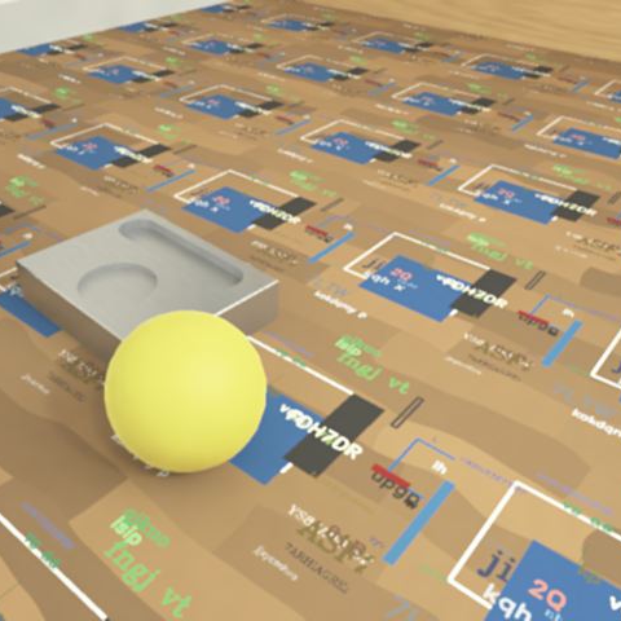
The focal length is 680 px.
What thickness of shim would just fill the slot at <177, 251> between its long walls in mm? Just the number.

24

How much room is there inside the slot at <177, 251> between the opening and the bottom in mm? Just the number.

6

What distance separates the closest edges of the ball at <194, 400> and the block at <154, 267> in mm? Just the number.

7

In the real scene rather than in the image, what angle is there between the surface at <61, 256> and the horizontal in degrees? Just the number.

0

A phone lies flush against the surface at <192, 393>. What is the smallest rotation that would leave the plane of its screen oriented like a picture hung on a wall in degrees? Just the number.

40

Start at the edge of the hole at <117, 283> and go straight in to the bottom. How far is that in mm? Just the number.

3

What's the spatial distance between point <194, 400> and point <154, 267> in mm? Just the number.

142

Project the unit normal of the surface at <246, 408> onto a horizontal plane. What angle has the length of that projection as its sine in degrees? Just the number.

76

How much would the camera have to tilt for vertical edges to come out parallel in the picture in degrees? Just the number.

35

